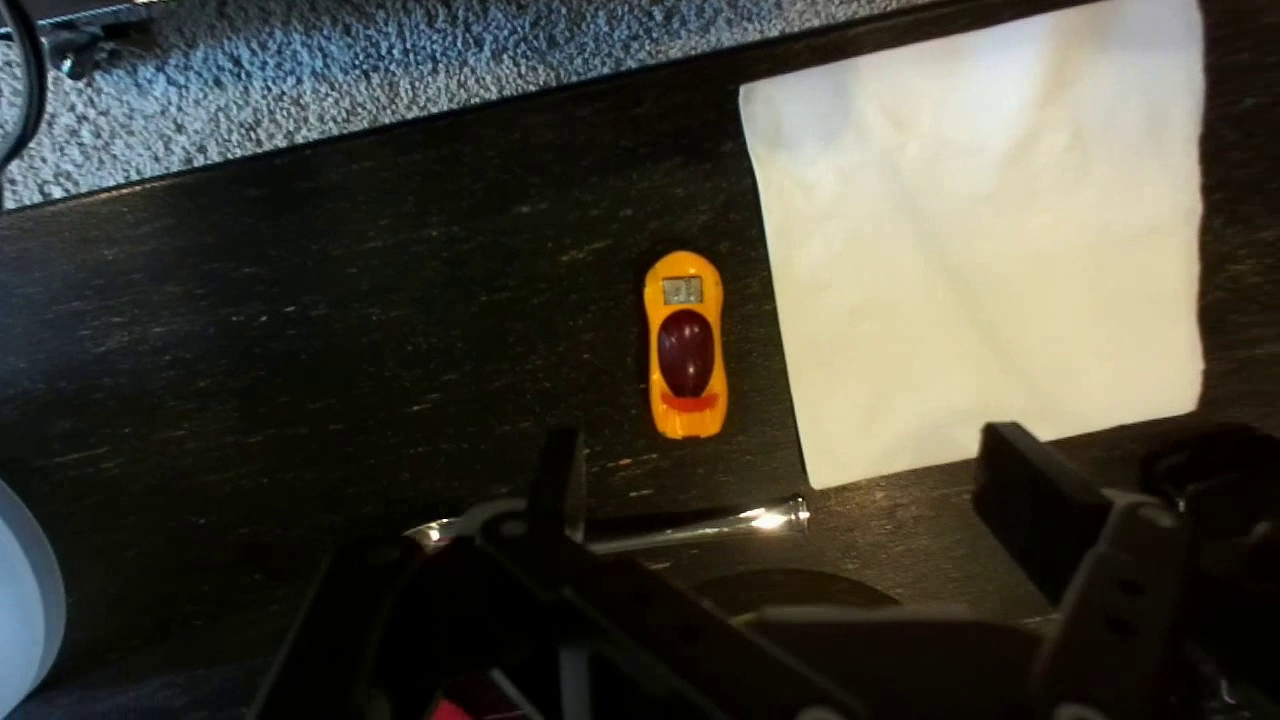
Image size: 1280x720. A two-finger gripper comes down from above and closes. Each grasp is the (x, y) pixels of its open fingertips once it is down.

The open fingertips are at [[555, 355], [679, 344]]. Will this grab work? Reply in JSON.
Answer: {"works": false, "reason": "finger_hits_object"}

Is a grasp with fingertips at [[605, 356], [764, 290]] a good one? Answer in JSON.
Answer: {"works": true}

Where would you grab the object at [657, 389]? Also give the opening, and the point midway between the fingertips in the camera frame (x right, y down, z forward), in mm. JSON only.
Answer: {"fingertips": [[621, 344], [746, 336]], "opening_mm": 50, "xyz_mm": [16, -10, 292]}

